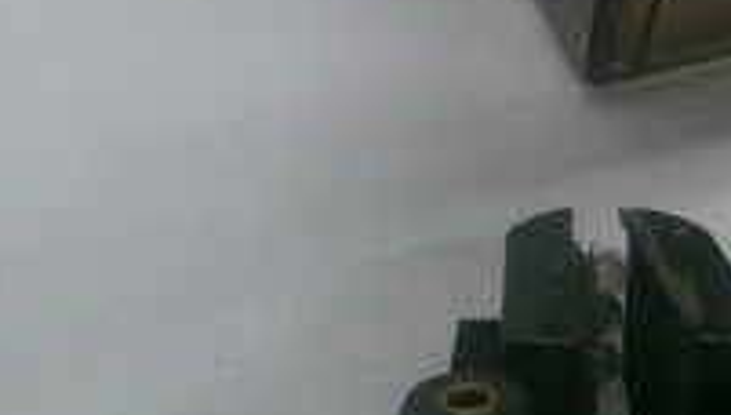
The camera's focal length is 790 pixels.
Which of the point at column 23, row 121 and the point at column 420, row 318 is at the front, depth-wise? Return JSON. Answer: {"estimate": "point at column 420, row 318"}
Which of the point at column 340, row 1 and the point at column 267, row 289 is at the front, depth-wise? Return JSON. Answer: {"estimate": "point at column 267, row 289"}
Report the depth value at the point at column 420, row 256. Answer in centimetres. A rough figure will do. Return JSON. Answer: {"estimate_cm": 12}
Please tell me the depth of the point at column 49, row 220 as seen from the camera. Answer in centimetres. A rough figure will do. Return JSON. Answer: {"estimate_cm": 13}
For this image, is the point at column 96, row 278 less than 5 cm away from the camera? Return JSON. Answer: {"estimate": false}
